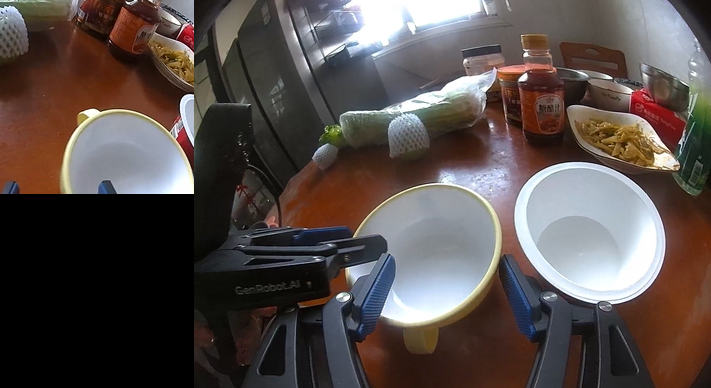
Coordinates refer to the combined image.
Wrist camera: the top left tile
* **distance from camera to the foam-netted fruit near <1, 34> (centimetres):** 17.5
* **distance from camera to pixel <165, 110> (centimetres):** 26.9
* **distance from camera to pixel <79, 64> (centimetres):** 26.2
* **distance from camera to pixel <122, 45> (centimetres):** 29.1
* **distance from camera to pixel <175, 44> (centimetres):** 40.3
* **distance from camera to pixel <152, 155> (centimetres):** 16.4
